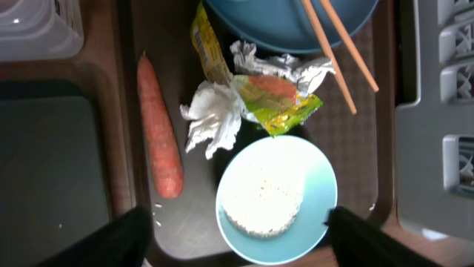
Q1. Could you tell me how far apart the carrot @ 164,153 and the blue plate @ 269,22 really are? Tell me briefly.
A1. Measured in 3D, the distance from the carrot @ 164,153 to the blue plate @ 269,22 is 17.2 cm.

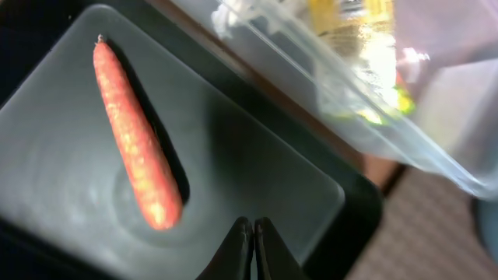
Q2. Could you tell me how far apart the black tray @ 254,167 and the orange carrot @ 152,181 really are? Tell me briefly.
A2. Measured in 3D, the distance from the black tray @ 254,167 to the orange carrot @ 152,181 is 7.8 cm.

